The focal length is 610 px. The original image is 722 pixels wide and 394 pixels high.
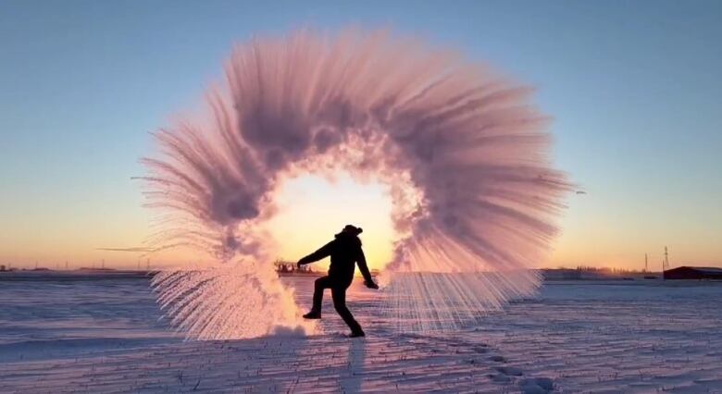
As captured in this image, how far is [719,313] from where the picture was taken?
22.8m

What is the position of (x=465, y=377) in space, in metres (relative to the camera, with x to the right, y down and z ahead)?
(1.39, 2.41, 8.11)

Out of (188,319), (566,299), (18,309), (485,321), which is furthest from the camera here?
(566,299)

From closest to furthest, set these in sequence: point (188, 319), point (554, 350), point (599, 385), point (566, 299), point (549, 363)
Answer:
1. point (599, 385)
2. point (549, 363)
3. point (554, 350)
4. point (188, 319)
5. point (566, 299)

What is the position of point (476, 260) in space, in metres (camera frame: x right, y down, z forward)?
(3.14, 1.73, 16.61)

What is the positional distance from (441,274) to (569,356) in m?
7.98

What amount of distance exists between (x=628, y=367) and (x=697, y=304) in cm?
2466

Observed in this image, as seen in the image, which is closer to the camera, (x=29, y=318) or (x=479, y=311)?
(x=29, y=318)

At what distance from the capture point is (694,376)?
8.40 meters

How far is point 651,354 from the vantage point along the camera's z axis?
10578mm

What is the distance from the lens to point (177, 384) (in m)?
7.65

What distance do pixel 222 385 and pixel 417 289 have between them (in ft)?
44.7

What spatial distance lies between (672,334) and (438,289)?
24.4 ft

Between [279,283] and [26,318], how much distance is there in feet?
30.6

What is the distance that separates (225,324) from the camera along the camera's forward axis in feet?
47.6

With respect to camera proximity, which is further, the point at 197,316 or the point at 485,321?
the point at 485,321

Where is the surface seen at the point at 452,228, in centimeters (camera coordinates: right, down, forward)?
(246, 86, 1642)

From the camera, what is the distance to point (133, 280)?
71.8 m

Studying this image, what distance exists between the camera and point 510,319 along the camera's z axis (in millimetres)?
19328

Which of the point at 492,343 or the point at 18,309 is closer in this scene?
the point at 492,343

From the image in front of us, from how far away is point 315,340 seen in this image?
12359 mm

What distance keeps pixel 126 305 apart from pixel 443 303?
531 inches

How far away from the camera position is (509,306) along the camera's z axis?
1055 inches
